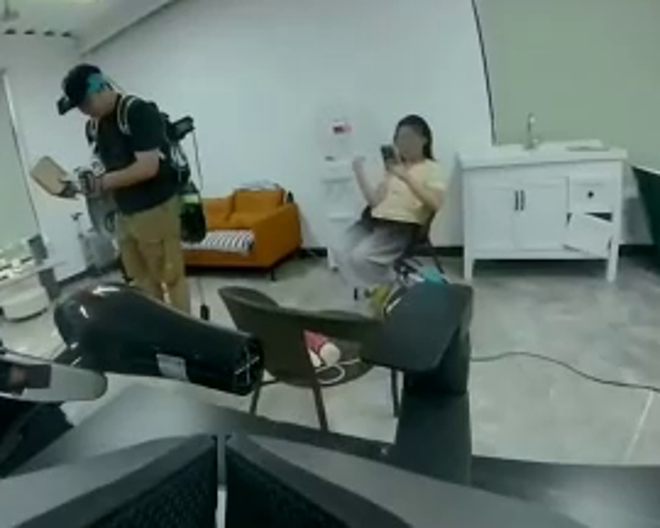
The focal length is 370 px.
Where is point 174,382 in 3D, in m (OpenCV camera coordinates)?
(-0.749, 0.603, 1.686)

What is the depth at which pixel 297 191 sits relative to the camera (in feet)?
10.14

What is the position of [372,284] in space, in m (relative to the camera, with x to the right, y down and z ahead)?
(0.241, 0.117, 2.124)

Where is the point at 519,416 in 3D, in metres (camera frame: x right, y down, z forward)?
(0.740, 0.573, 1.364)

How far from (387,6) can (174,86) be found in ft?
6.58

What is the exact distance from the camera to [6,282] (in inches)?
97.51

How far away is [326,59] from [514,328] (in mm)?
2225

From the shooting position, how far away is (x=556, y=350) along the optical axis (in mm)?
1684

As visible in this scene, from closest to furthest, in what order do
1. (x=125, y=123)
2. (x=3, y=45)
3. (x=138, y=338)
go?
(x=138, y=338), (x=125, y=123), (x=3, y=45)

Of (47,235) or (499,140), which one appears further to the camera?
(47,235)

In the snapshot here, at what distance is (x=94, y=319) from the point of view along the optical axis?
26.3cm

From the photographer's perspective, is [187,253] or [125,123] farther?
[187,253]

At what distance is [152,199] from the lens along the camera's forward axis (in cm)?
159.9

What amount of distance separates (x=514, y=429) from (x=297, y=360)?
0.90 meters

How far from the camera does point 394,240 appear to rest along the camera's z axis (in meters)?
2.00

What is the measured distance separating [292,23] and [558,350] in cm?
278.2

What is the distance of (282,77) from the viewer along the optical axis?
277.8cm

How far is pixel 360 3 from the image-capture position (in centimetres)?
242.7

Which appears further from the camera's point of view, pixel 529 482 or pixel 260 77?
pixel 260 77

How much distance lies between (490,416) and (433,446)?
139.4 centimetres

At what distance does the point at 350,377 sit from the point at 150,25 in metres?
3.62

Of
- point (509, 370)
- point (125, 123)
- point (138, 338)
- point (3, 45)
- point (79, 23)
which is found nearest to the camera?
point (138, 338)

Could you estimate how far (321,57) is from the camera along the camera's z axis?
2644 millimetres
